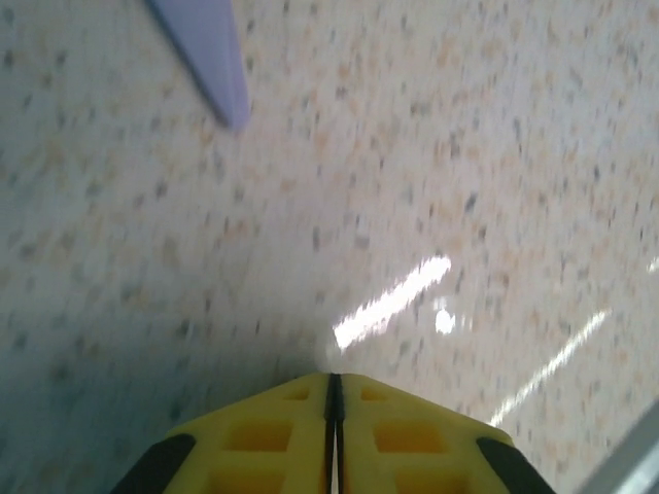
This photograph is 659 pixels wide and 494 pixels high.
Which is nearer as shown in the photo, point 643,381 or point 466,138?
point 466,138

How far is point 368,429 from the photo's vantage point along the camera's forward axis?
6.5 cm

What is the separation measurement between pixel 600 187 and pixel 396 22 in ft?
0.27

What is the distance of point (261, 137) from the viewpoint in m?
0.09

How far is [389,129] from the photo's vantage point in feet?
0.33

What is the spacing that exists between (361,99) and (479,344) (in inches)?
2.87

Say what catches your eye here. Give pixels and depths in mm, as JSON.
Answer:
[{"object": "table", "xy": [494, 154], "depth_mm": 112}]

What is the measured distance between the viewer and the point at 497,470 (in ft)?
0.18

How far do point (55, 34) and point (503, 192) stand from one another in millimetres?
112

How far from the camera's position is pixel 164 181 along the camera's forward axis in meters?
0.08

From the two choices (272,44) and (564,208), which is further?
(564,208)

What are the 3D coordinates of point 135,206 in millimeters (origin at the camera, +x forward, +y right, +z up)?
(83, -40, 8)

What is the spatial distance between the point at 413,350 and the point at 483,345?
0.88 inches

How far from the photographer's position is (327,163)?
0.315ft

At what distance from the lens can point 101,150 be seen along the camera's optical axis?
3.16 inches

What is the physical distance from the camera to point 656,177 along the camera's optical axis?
133 mm

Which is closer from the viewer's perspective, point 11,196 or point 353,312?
point 11,196

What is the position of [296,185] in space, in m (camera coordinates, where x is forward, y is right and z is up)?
(0.094, -0.008, 0.014)
